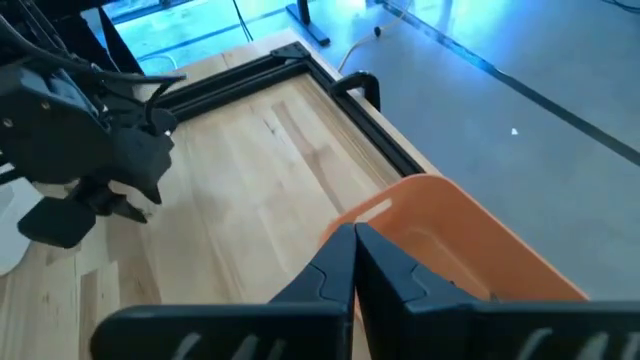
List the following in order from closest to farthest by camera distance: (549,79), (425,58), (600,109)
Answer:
(600,109) < (549,79) < (425,58)

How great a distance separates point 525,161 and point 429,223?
1393 mm

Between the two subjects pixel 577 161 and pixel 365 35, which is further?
pixel 365 35

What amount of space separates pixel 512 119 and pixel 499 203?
1.785 feet

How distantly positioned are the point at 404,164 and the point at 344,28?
2323mm

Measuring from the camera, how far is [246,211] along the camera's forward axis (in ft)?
1.361

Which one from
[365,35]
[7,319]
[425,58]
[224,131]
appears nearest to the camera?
[7,319]

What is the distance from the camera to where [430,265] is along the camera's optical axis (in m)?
0.338

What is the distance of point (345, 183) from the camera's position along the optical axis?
1.392 feet

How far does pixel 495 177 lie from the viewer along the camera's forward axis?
57.27 inches

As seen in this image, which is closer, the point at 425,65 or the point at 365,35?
the point at 425,65

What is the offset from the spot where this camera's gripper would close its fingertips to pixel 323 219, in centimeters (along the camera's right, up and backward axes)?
(-1.4, -2.9, -28.4)

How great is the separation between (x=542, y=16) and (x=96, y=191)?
2.819 meters

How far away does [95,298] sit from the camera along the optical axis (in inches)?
14.33

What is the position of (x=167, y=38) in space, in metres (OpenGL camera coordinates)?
(-1.297, 1.157, -2.627)

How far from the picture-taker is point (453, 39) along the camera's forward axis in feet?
7.163

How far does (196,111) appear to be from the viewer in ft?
1.805

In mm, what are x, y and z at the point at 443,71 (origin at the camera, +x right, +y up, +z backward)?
(717, 665, -1977)

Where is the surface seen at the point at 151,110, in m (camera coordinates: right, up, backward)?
(-0.183, 0.073, -0.337)

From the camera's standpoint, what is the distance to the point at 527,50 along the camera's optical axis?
78.85 inches

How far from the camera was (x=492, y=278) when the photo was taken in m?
0.312

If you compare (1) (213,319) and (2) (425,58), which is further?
(2) (425,58)

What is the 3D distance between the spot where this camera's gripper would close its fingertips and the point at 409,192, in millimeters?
229

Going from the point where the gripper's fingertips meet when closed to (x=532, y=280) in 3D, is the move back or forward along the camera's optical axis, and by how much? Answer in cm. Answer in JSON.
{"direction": "forward", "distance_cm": 15.3}

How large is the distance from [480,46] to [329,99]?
198.7 centimetres

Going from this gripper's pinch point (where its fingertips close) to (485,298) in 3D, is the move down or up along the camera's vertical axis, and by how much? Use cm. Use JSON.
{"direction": "down", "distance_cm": 9.6}

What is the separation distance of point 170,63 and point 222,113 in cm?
218.9
